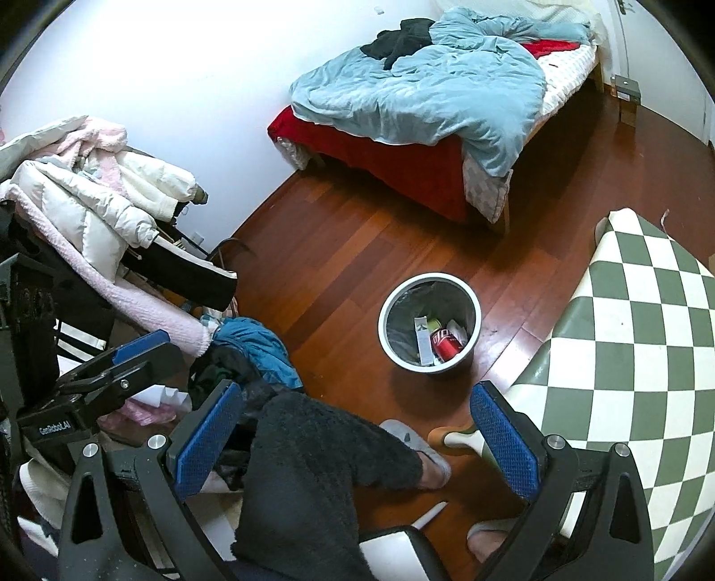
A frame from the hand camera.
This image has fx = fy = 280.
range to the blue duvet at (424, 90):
24.8 in
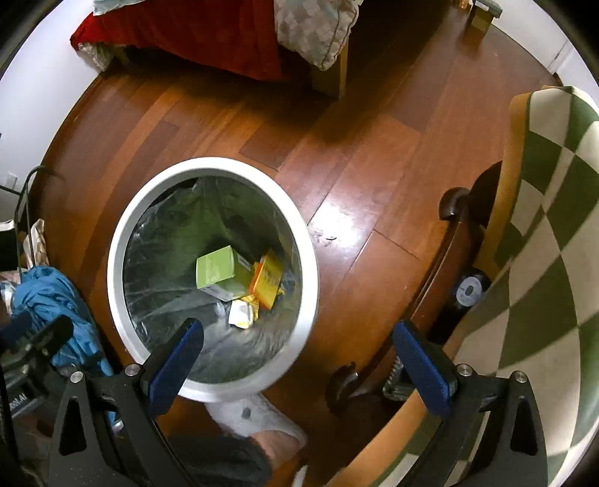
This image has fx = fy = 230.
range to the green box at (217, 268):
13.9 in
